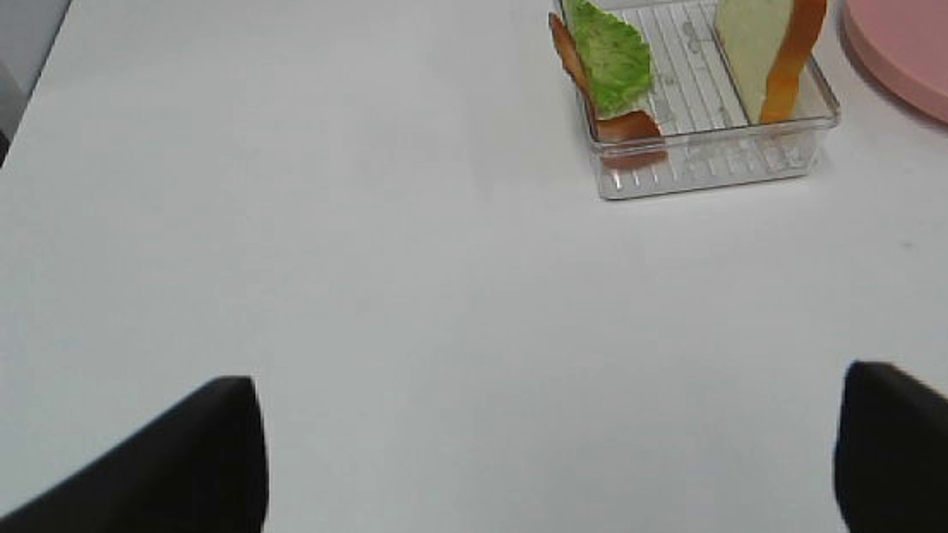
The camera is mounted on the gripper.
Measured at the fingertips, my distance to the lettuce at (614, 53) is 44 cm.
